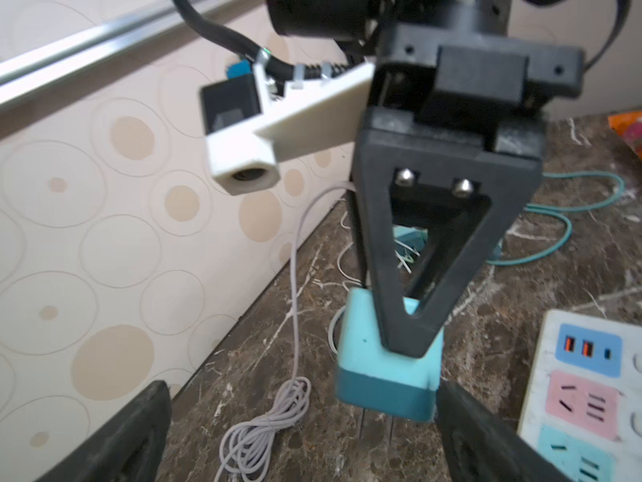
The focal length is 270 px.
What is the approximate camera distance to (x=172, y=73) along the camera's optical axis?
0.416 metres

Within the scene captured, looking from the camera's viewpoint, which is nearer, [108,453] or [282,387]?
[108,453]

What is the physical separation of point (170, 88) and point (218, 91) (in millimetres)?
383

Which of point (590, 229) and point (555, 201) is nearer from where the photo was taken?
point (590, 229)

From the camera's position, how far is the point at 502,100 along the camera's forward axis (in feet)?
0.288

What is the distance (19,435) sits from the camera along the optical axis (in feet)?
1.055

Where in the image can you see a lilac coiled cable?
[260, 434]

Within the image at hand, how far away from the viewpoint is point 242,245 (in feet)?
1.740

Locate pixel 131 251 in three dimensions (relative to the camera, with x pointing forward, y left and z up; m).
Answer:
(0.399, 0.294, -0.015)

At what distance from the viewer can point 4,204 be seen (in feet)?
0.981

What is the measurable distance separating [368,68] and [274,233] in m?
0.486

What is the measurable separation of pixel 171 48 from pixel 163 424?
0.509m

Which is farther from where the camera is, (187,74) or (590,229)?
(187,74)

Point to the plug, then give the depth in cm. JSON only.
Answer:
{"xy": [376, 376], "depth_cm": 10.9}

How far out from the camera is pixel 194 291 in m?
0.469

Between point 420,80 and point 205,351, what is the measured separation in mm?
523

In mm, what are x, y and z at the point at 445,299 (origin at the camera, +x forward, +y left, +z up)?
(105, -47, -21)

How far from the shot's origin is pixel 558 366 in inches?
8.66

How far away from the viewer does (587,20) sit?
463 mm
